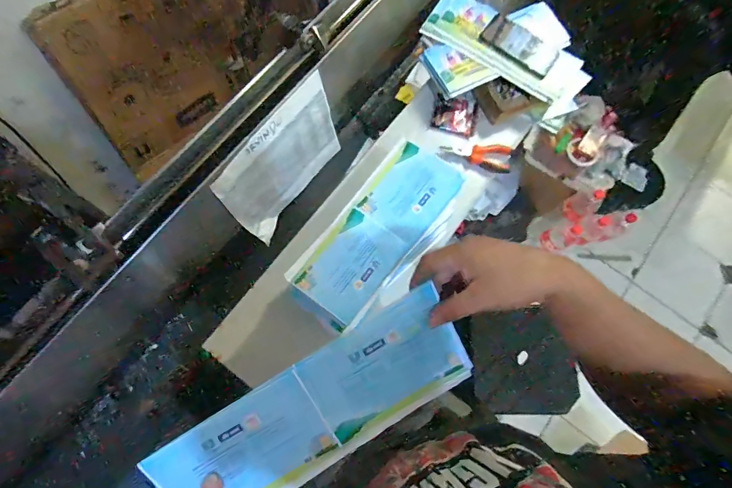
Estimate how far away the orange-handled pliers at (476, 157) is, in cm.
77.3
